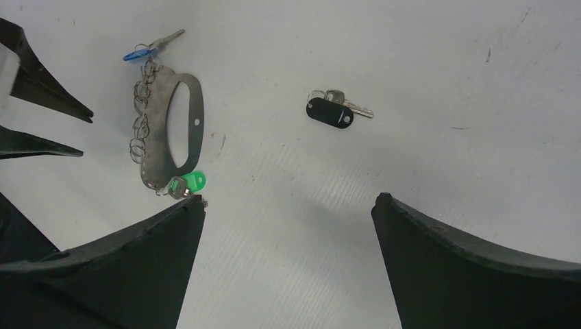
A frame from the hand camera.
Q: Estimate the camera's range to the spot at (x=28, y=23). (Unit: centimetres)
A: 46.8cm.
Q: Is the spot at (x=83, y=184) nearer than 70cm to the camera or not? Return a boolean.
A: True
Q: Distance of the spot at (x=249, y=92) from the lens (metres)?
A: 0.326m.
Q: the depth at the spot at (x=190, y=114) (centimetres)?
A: 34.7cm.
